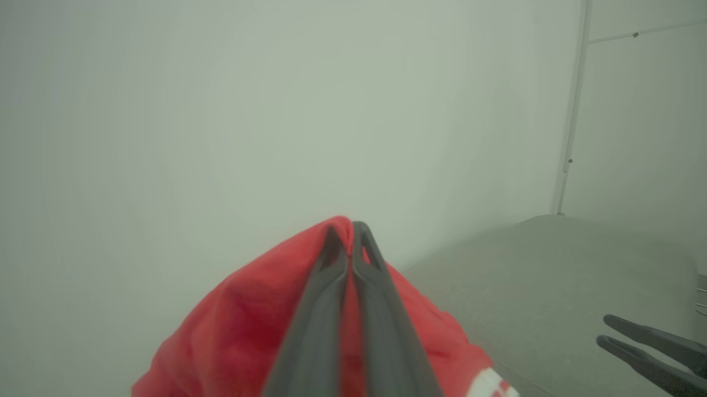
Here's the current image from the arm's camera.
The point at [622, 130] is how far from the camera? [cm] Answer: 102.2
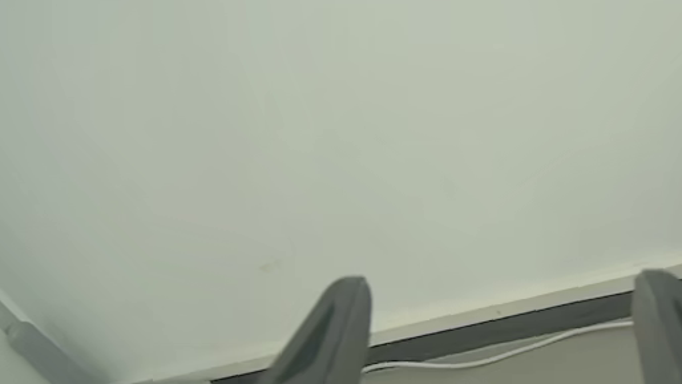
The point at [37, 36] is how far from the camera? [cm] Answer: 79.0
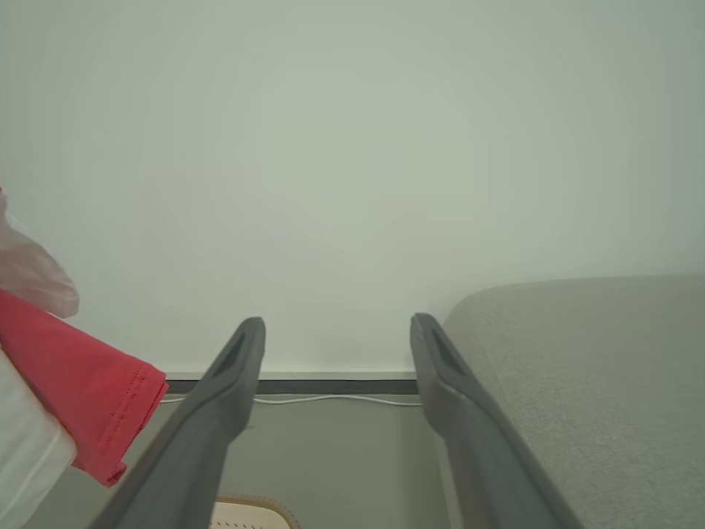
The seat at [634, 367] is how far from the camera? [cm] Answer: 33.6
